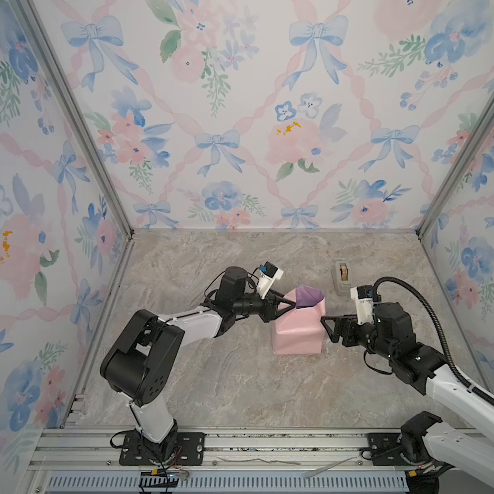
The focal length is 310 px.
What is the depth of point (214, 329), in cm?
67.6
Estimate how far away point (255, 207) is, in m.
1.207
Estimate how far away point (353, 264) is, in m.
1.152
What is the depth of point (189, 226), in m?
1.262
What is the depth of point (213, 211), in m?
1.219
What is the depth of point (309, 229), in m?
1.290
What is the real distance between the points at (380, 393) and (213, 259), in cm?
70.2
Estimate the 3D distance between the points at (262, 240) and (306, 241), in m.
0.179
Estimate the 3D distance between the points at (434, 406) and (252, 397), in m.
0.494
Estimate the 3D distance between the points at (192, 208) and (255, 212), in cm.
24.9
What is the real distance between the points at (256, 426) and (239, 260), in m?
0.565
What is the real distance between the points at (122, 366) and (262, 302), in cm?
39.2
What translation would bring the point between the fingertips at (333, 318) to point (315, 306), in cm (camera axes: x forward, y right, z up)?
2.2, -4.5, 2.8
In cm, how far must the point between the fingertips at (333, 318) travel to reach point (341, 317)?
10.0
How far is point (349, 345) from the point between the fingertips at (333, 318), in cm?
11.0
